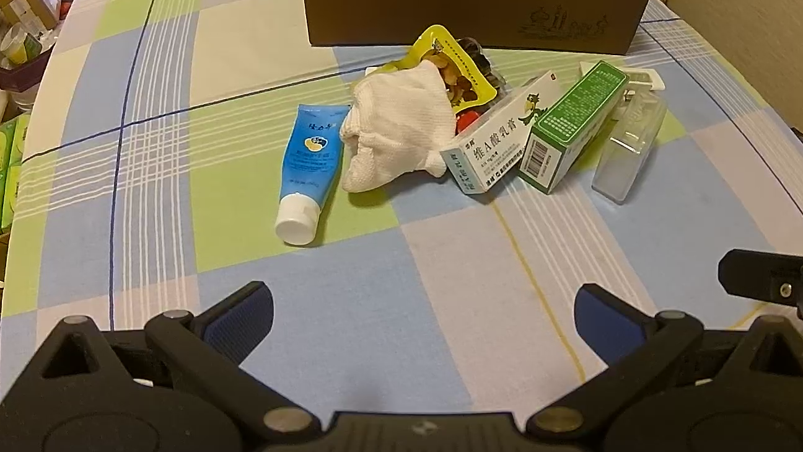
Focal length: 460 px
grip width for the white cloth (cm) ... 8
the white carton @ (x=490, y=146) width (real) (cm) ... 4
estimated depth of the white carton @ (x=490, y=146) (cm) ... 32
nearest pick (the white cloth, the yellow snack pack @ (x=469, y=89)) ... white cloth
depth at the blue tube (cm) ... 35
